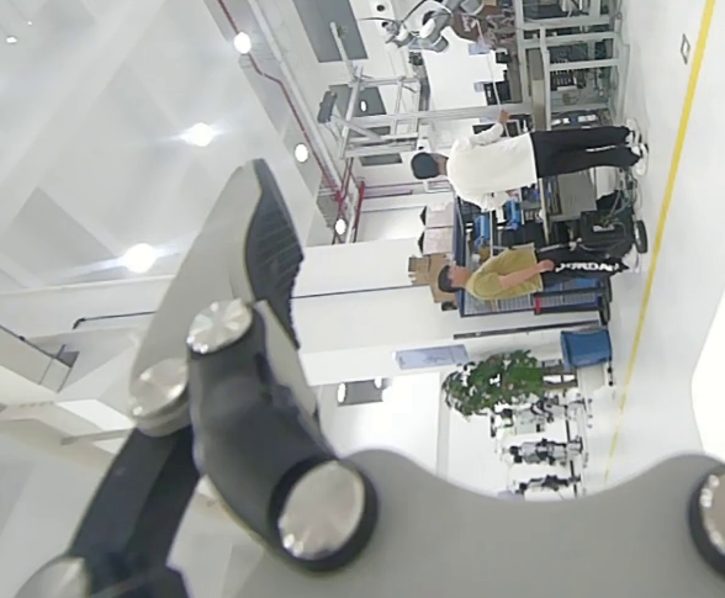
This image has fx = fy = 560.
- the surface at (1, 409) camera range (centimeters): 624
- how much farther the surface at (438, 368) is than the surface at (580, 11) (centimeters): 311
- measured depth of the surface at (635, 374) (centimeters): 465
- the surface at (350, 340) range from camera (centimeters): 651
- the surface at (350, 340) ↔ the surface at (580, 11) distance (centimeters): 418
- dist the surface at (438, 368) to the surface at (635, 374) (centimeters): 249
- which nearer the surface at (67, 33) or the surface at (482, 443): surface at (67, 33)
